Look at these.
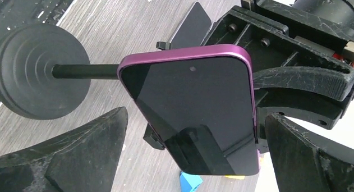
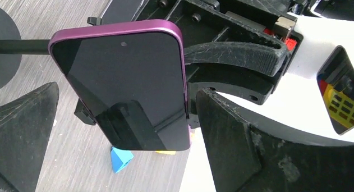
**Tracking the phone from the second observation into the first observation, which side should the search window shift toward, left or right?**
right

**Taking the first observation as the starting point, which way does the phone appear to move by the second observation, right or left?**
left

